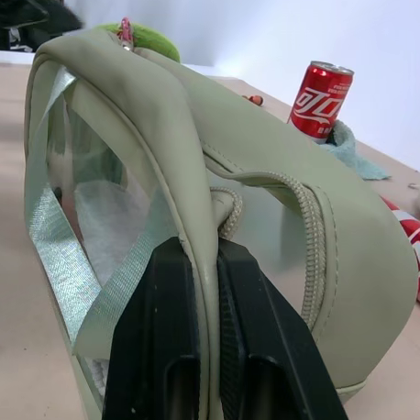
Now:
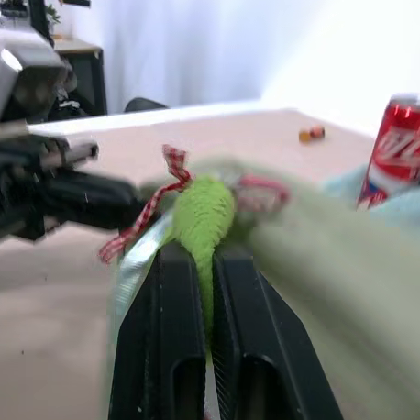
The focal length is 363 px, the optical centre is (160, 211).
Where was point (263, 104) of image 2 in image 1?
[215, 70]
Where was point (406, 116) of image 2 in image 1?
[323, 74]
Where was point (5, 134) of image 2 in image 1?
out of view
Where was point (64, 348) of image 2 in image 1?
out of view
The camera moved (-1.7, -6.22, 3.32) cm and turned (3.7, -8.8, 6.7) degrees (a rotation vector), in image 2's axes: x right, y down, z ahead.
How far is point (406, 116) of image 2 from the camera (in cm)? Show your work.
In image 1: (323, 74)
Lens distortion: small
Corrected for the turn = (323, 74) rotated by (-3.7, 8.8, -6.7) degrees = (373, 68)
Disparity in y = 68 - 116 = -48 px
Pixels from centre = 68 - 211 = -143 px
Depth = (focal length * move down - pixels from centre * move ahead) / disparity = (363 * (-6.22) - (-143) * 3.32) / (-48) = (-2257.86 - (-474.76)) / (-48) = -1783.1 / (-48) = 37.1 cm
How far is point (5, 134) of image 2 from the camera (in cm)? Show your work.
In image 1: out of view, so can't triangulate
Depth by eye ~ 21.5 cm
